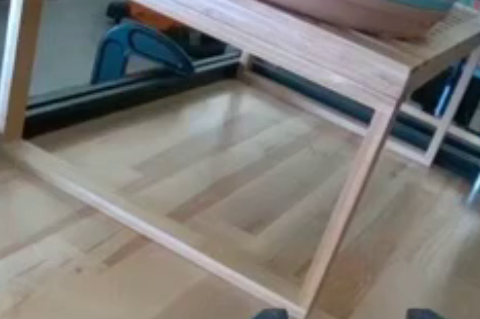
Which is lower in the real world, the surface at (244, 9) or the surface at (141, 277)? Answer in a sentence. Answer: The surface at (141, 277) is lower.
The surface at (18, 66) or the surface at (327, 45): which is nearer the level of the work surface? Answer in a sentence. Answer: It's the surface at (18, 66).
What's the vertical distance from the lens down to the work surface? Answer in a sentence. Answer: The camera is at 237 millimetres.
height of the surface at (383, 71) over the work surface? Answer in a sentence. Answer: Its height is 162 millimetres.
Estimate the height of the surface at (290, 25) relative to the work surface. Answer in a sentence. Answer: It's 165 millimetres up.
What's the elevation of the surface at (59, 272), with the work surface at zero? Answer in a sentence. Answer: Its height is 0 millimetres.
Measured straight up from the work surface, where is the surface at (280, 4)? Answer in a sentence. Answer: Its height is 172 millimetres.
